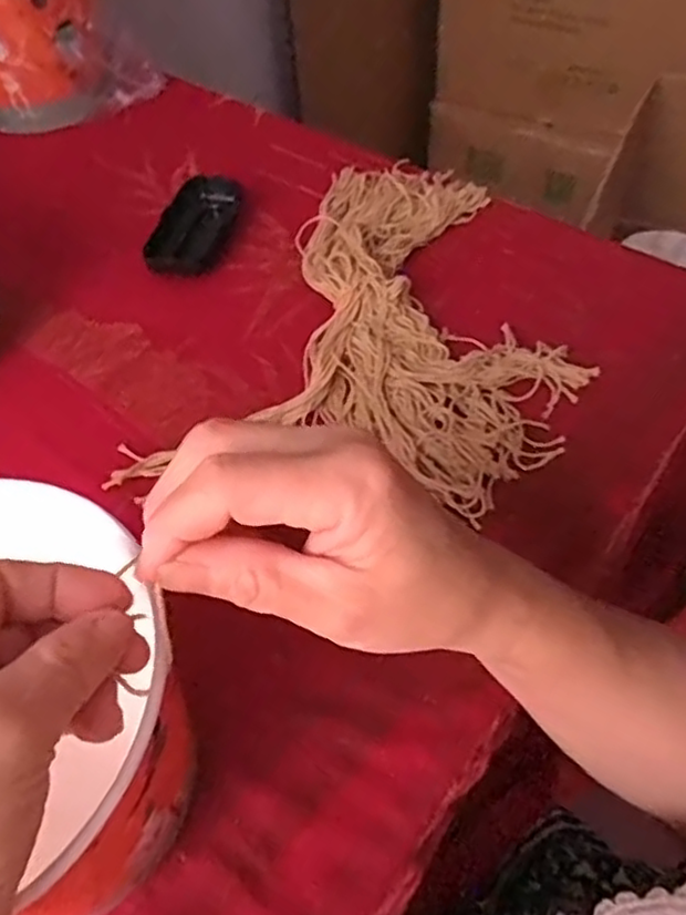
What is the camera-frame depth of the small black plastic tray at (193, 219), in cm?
59.3
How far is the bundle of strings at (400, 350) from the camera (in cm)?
51.1
